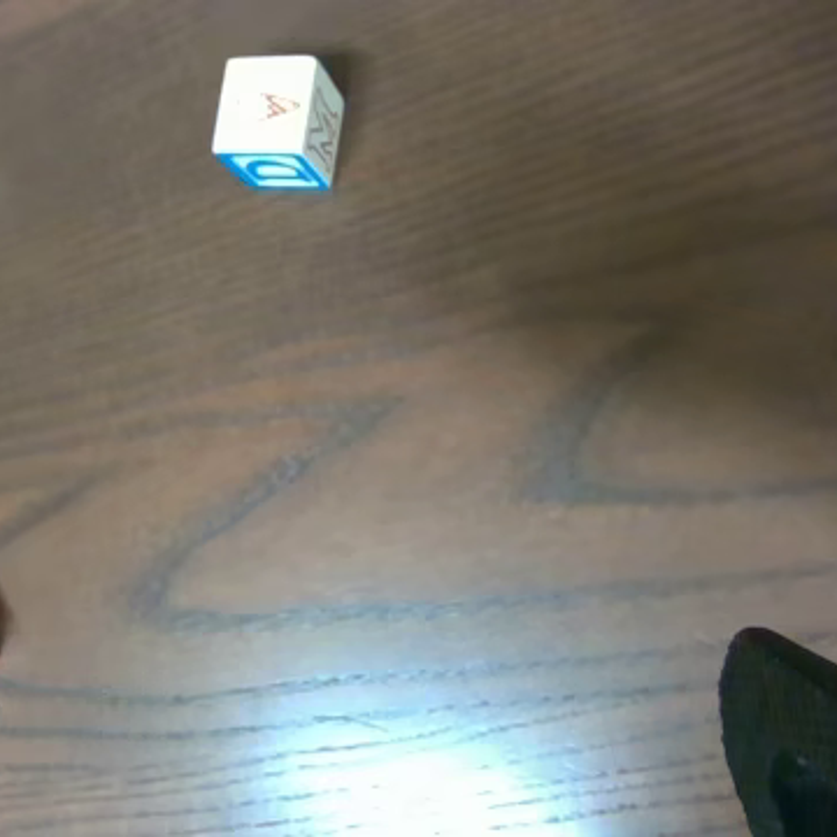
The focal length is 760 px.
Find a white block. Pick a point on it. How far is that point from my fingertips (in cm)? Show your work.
Where the fingertips would meet: pixel (342, 692), depth ≈ 9.5 cm
White block: pixel (275, 140), depth ≈ 22.3 cm
Forward = object depth - fingertip depth = 22.3 - 9.5 = 12.8 cm
Right of the fingertips ≈ -2.0 cm
Down from the fingertips ≈ -11.6 cm
Straight-line distance = sqrt(forward^2 + right^2 + down^2) = sqrt(12.8^2 + (-2.0)^2 + (-11.6)^2) = 17.4 cm
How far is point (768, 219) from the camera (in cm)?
20.5
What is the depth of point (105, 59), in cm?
28.0
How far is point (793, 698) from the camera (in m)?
0.08
